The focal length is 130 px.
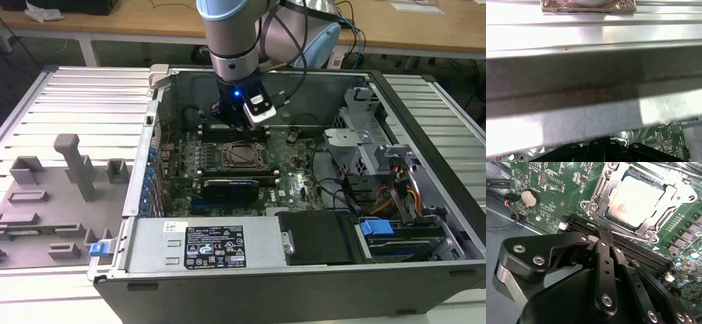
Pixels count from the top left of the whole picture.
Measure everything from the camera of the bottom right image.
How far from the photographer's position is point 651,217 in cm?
13.9

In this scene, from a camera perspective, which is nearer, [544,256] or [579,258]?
[544,256]

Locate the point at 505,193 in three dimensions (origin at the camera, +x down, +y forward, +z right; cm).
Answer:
(-7.1, 19.0, -12.7)

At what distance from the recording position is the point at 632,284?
0.082 meters

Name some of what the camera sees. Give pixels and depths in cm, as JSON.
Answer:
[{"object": "cover", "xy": [604, 185], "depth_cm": 13.5}]

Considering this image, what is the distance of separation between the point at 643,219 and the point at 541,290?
12.0cm

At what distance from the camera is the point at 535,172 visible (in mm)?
150

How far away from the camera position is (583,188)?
14.7 centimetres

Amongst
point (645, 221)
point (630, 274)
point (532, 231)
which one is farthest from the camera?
point (532, 231)

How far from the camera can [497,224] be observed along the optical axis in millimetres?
171

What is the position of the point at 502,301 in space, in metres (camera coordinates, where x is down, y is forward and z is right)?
(0.050, 0.112, -0.077)

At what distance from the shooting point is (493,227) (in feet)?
0.520

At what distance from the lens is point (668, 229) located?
0.488ft

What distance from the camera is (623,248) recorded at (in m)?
0.174

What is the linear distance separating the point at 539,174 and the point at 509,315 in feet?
0.469

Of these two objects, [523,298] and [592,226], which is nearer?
[523,298]
